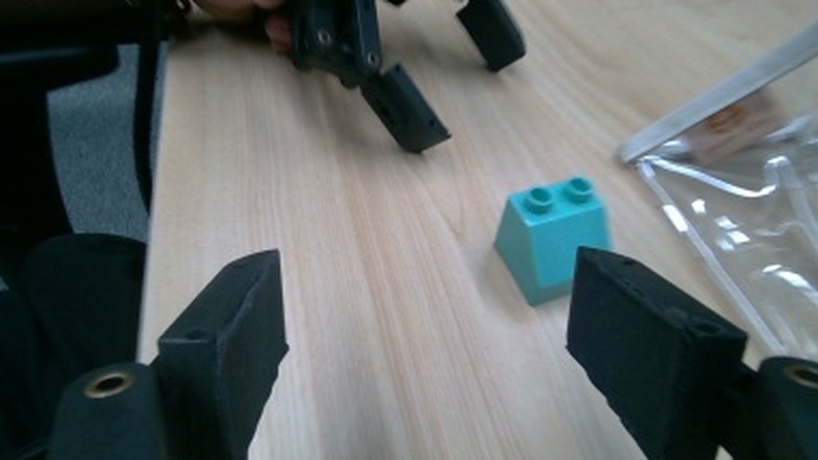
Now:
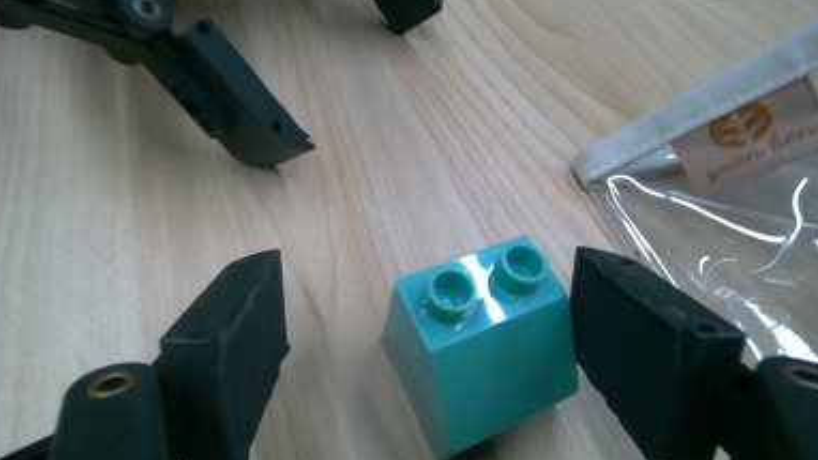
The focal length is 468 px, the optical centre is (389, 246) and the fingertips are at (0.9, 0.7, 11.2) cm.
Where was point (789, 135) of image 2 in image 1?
[757, 123]
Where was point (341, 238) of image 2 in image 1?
[465, 192]
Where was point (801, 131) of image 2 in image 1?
[763, 120]
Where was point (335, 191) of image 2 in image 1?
[459, 167]
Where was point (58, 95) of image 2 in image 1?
[287, 111]
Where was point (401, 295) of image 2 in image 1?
[512, 201]
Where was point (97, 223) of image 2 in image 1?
[322, 181]
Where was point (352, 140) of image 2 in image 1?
[467, 138]
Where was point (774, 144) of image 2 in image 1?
[747, 129]
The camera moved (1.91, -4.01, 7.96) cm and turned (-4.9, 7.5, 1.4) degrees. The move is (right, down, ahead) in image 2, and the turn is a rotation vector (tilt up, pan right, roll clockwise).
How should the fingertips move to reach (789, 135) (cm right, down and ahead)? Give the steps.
Same point in image 1: (757, 123)
Lens distortion: small
Corrected for the turn = (757, 123) rotated by (4.9, -7.5, -1.4) degrees = (671, 84)
Shift in x = 671 − 789 = -118 px
Pixels from centre = 671 − 389 = 282 px
Depth = (focal length × move right − pixels from centre × move ahead) ÷ shift = (468 × 1.91 − 282 × 7.96) ÷ (-118) = (893.88 − 2244.72) ÷ (-118) = -1350.84 ÷ (-118) = 11.4 cm
Right of the camera ≈ 9.9 cm
Down from the camera ≈ -2.7 cm
Offset = (right, down, depth) − fingertips = (9.9, -2.7, 11.4) − (0.9, 0.7, 11.2) = (9.0, -3.4, 0.2) cm
Between the fingers? no
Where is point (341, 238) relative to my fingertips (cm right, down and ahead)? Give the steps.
Same point in image 1: (465, 192)
Lens distortion: small
Corrected for the turn = (465, 192) rotated by (4.9, -7.5, -1.4) degrees = (402, 151)
Shift in y = 151 − 238 = -87 px
Pixels from centre = 151 − 246 = -95 px
Depth = (focal length × move down − pixels from centre × move ahead) ÷ shift = (468 × (-4.01) − (-95) × 7.96) ÷ (-87) = (-1876.68 − (-756.2)) ÷ (-87) = -1120.48 ÷ (-87) = 12.9 cm
Right of the camera = (x − centre x) × depth ÷ focal length = (341 − 389) × 12.9 ÷ 468 = -1.3 cm
Down from the camera = (y − centre y) × depth ÷ focal length = (238 − 246) × 12.9 ÷ 468 = -0.2 cm
Offset = (right, down, depth) − fingertips = (-1.3, -0.2, 12.9) − (0.9, 0.7, 11.2) = (-2.2, -0.9, 1.7) cm
Between the fingers? no
